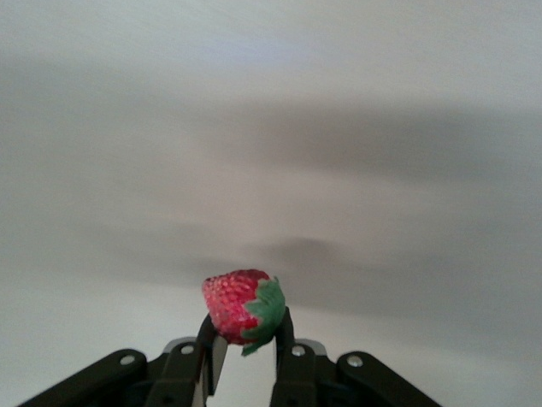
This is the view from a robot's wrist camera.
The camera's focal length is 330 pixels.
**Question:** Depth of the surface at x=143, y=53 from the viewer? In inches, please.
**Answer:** 6.3 inches

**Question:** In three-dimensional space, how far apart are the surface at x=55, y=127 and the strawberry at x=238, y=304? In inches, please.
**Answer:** 5.6 inches

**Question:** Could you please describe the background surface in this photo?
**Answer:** It is a plain, smooth, greyish-white surface with soft shadows on it.

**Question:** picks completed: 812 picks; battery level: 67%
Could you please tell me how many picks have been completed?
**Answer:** So far, 812 picks have been completed.

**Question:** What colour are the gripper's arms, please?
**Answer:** Mostly black

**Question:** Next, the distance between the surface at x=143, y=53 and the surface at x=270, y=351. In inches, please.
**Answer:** 7.8 inches

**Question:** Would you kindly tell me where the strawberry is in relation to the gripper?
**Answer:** The strawberry is between the tips of the gripper's two fingers.

